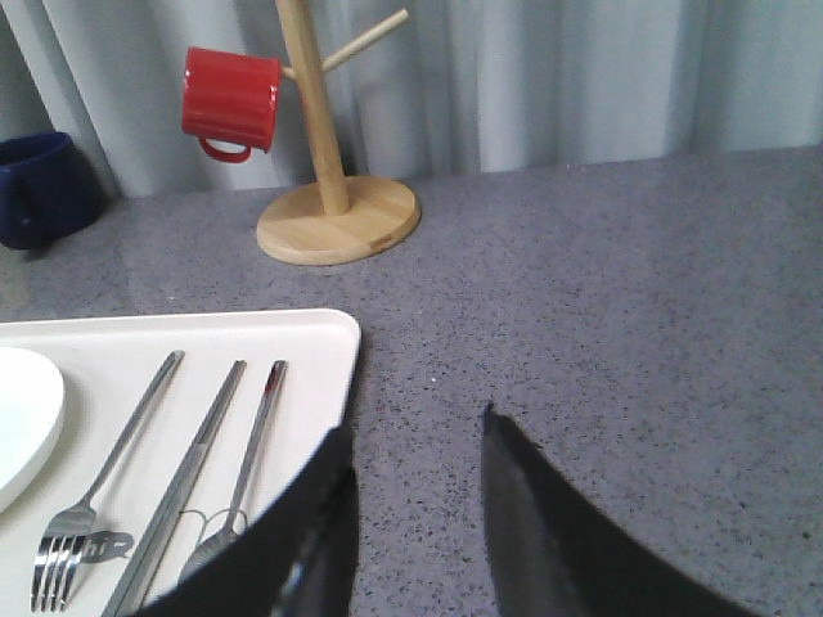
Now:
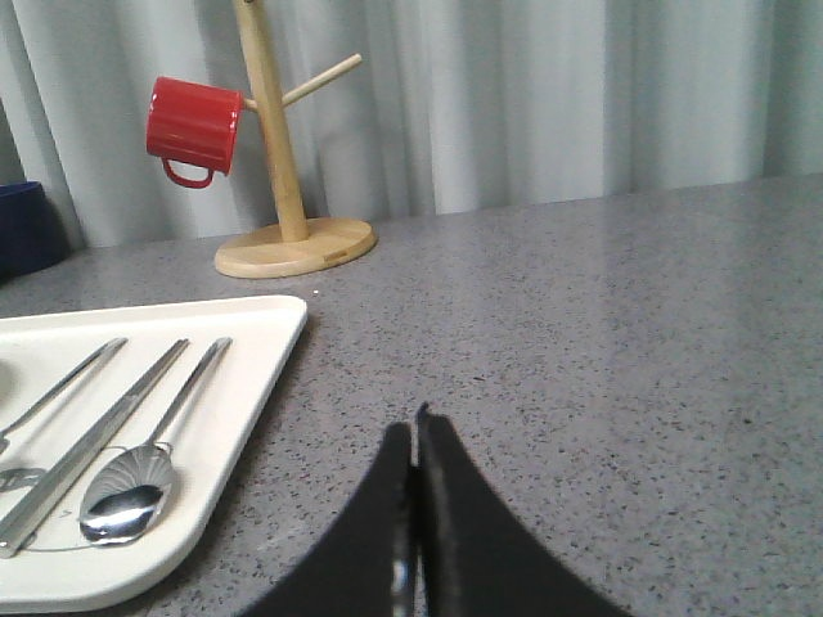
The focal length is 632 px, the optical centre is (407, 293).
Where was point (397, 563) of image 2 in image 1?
on the gripper
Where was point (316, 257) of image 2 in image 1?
[362, 244]
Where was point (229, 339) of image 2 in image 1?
[285, 365]
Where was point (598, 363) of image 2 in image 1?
[657, 434]
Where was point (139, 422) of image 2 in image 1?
[211, 479]
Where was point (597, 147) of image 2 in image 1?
[662, 104]
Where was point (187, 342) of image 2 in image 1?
[243, 364]
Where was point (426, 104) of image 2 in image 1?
[476, 55]
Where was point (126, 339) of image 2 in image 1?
[183, 354]
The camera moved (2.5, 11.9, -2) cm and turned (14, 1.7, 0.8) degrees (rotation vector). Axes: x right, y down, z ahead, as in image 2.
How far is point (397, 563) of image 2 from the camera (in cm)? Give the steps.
In image 1: it moves with the camera, so can't triangulate
Depth ≈ 7.1 cm
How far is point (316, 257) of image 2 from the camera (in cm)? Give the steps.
In image 1: (362, 244)
Lens distortion: small
Without the rotation = (362, 244) rotated by (-14, -1.7, -0.8) degrees = (343, 400)
Parallax in y = 400 - 257 = 143 px
Pixels from centre = 400 - 293 = 107 px
Depth = (focal length · move down - pixels from centre · move ahead) / parallax = (632 · 11.9 - 107 · (-2)) / 143 = (7520.8 - (-214)) / 143 = 7734.8 / 143 = 54.1 cm
